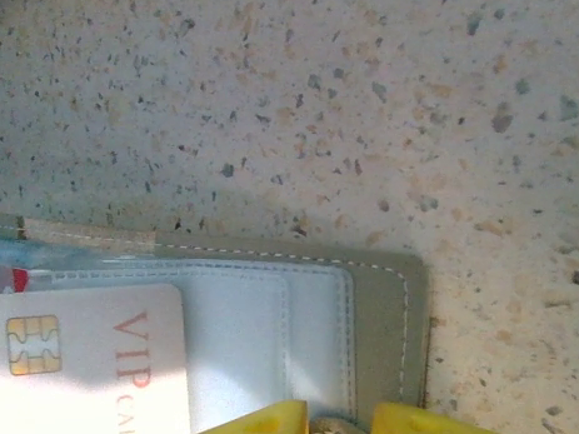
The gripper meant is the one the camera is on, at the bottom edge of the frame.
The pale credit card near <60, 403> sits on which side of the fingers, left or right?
From what I can see, left.

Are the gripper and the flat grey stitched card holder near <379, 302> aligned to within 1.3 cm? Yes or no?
No

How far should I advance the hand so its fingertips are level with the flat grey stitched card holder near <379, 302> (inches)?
About 0.3 in, forward only.

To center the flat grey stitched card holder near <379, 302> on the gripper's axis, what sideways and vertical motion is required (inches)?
Go 0.3 in to the right and 0.9 in up.

